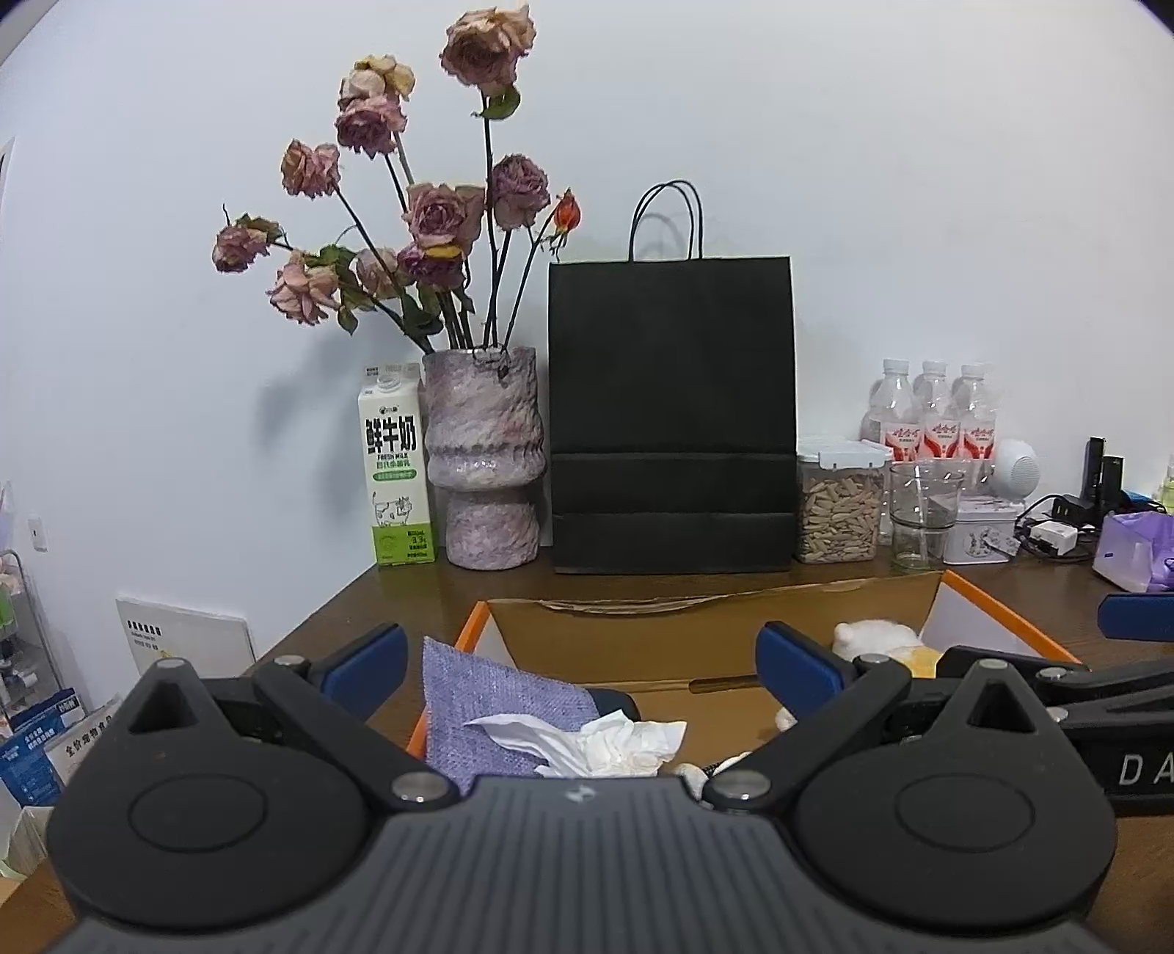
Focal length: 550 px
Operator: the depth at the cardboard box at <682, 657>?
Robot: approximately 353 millimetres
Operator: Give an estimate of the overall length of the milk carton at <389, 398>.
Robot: approximately 237 millimetres
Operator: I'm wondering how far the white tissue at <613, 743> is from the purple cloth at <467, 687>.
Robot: approximately 73 millimetres
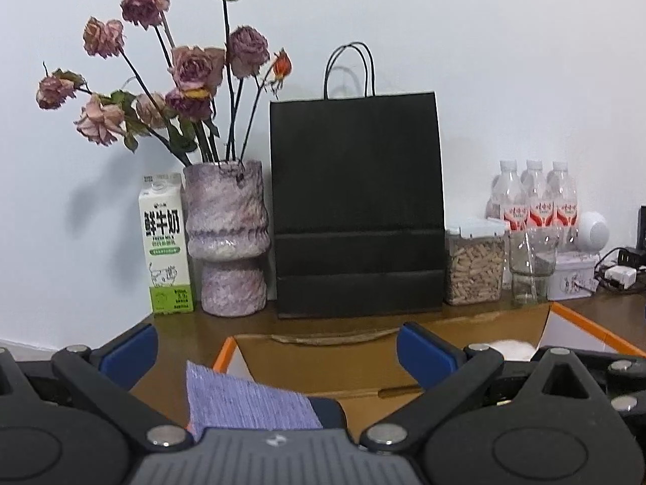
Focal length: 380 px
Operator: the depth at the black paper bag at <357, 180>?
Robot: approximately 539 millimetres
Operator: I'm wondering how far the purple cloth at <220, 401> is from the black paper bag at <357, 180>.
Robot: approximately 397 millimetres
